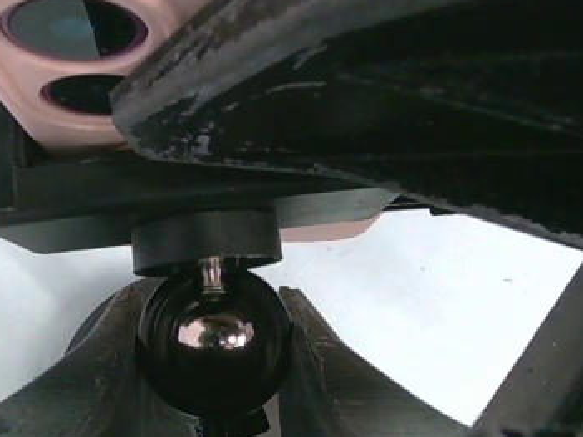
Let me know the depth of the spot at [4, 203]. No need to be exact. 10cm
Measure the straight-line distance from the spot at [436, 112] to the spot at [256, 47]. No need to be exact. 2cm
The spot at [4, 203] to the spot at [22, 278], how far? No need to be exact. 19cm
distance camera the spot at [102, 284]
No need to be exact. 29cm
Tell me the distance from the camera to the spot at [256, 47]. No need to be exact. 6cm
